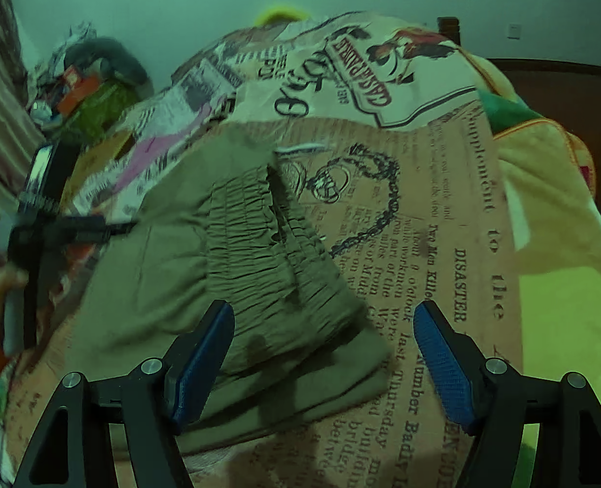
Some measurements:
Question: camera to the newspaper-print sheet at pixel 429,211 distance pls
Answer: about 24.6 centimetres

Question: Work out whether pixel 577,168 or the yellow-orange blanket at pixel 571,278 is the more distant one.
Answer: pixel 577,168

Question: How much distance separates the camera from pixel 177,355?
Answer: about 8.0 centimetres

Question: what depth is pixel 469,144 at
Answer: about 27.4 centimetres

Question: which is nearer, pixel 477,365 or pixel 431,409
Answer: pixel 477,365

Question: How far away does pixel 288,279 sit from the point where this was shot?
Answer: about 17.1 centimetres

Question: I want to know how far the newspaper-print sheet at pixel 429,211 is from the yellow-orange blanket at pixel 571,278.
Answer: about 14.3 centimetres

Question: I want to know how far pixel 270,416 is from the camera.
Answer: about 14.0 centimetres

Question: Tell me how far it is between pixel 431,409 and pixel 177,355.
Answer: about 13.9 centimetres

